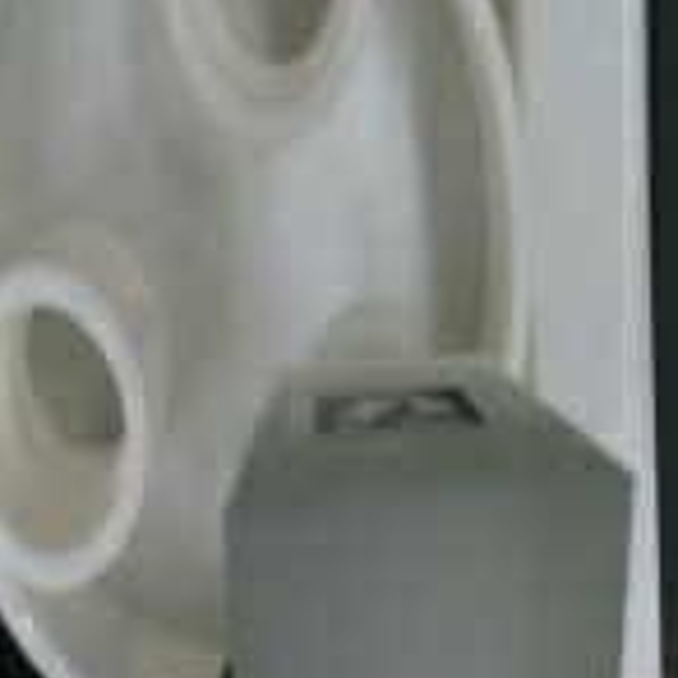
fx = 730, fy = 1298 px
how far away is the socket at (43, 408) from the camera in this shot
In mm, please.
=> About 147 mm from the camera.
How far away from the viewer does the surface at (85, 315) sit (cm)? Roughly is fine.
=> 13 cm or so.
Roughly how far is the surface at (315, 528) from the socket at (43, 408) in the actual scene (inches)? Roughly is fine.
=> It's about 4 in.
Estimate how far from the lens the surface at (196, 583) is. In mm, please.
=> It's roughly 152 mm from the lens.
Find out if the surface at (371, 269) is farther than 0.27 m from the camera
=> no
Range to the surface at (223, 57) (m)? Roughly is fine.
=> Depth: 0.13 m.
